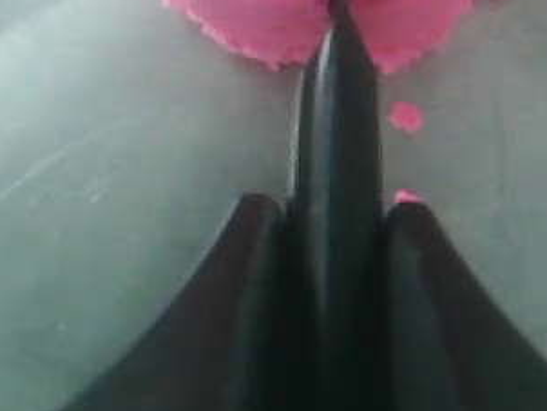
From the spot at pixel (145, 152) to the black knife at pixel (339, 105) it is 48 millimeters.
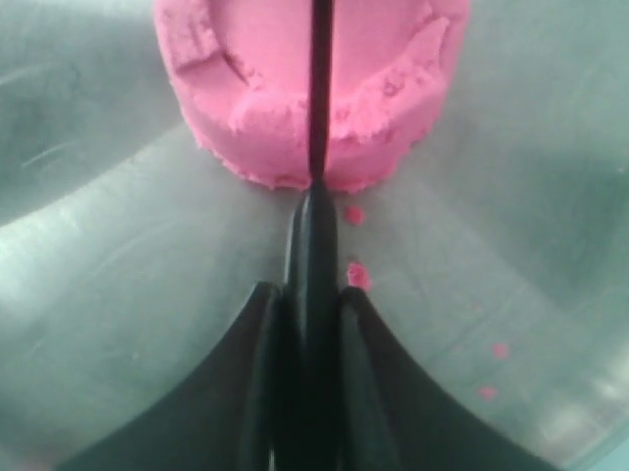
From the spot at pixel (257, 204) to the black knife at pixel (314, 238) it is 25 millimeters.
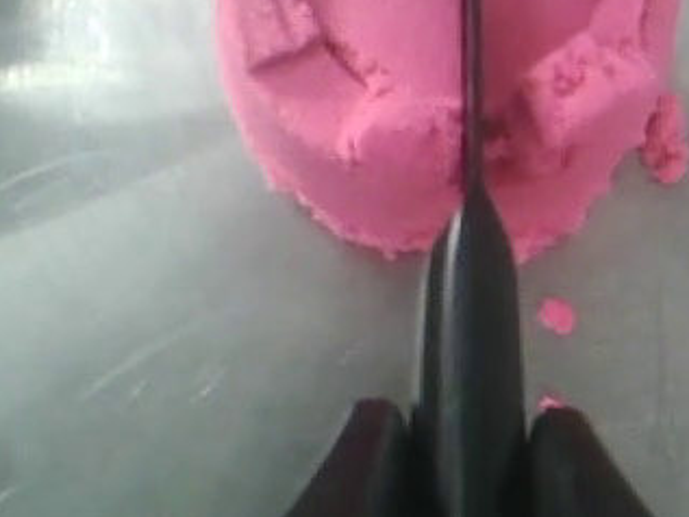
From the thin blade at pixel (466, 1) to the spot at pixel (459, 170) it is 22 millimeters.
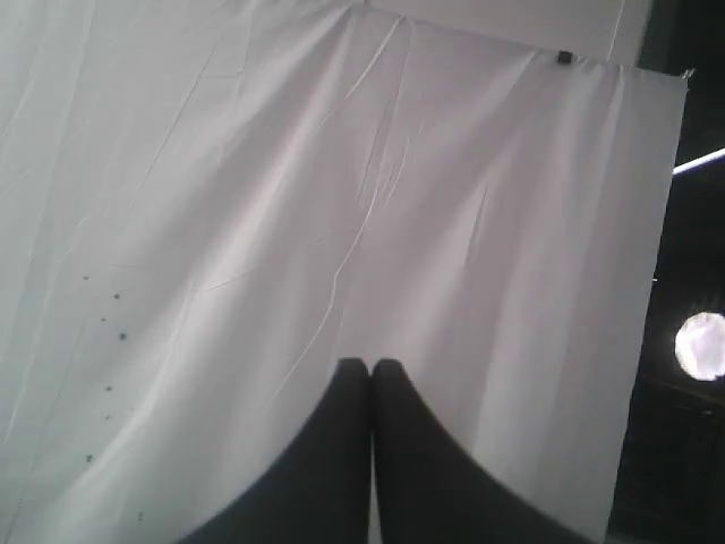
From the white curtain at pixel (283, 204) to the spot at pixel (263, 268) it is 90 millimeters.
